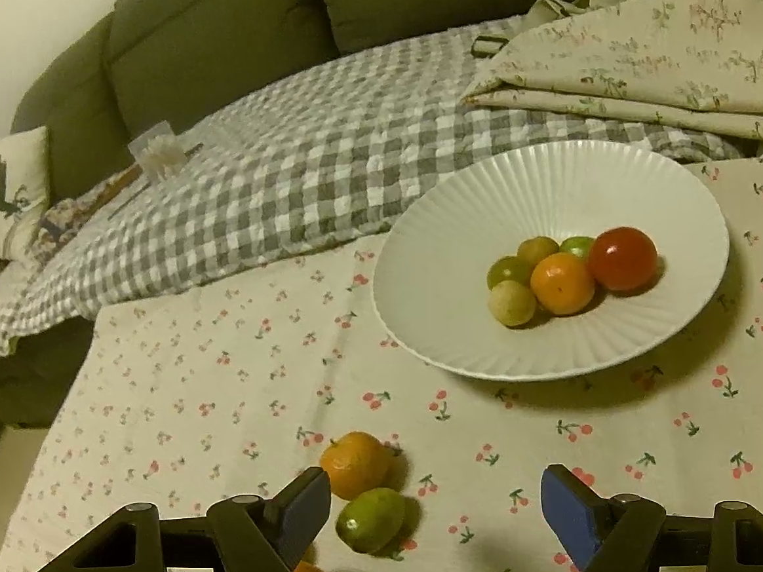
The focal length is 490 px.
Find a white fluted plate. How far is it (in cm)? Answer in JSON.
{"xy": [449, 272], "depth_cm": 31.3}
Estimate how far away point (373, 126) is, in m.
0.420
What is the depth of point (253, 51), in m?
0.754
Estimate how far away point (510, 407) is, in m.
0.254
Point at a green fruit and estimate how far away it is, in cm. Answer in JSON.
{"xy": [372, 519], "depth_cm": 21.3}
